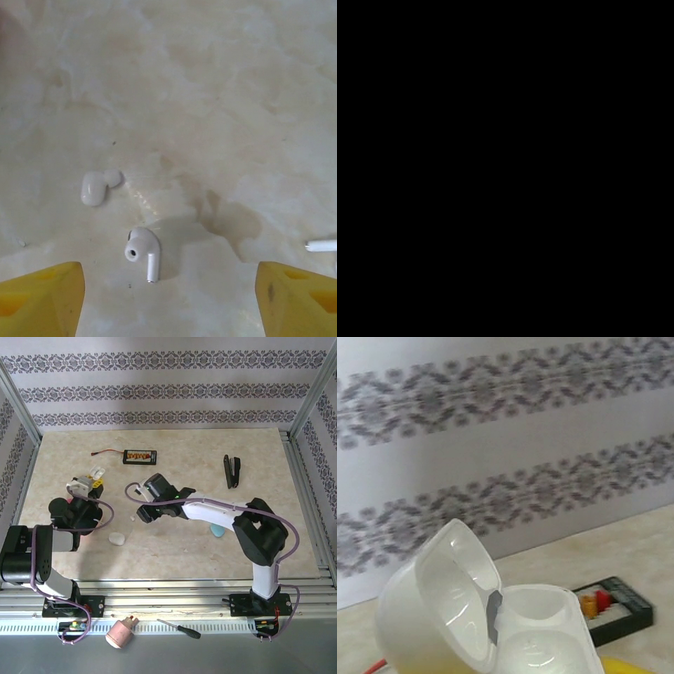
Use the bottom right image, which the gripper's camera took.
Input: How long would a straight line from the upright white charging case at 542,664 to the spot at pixel 380,618 be in mm?
Output: 29 millimetres
Input: So how far away from us is the upright white charging case at 542,664 in this picture in mm?
Output: 76 millimetres
Input: Depth of the spot at pixel 672,401 from the viewer in mm?
Output: 583 millimetres
Input: What's the camera's distance to the spot at pixel 342,444 in mm?
Output: 448 millimetres
Input: If I'm looking through this camera, how far away is the spot at pixel 439,649 in mm?
Output: 63 millimetres
Input: I want the one farther from the camera, the spot at pixel 395,529 or the spot at pixel 380,618.
Output: The spot at pixel 395,529
Input: camera to the spot at pixel 455,367 distance pls
I need it in mm.
Output: 469 millimetres
